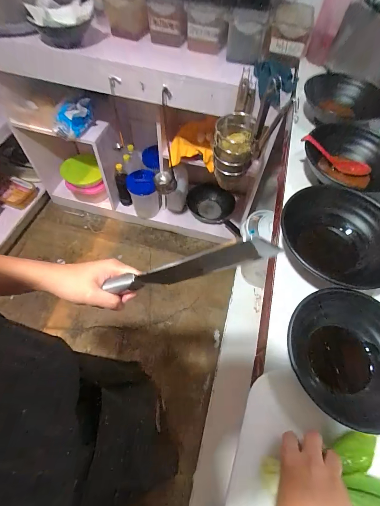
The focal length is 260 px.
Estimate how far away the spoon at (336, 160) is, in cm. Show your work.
Edges: (301, 139), (368, 175)
True size parallel to the image plane ≈ 15.9 cm
Size in pixels = √((368 − 301)² + (175 − 139)²) = 76 px
Depth = focal length × true size / size in pixels = 260 × 15.9 / 76 = 54.4 cm
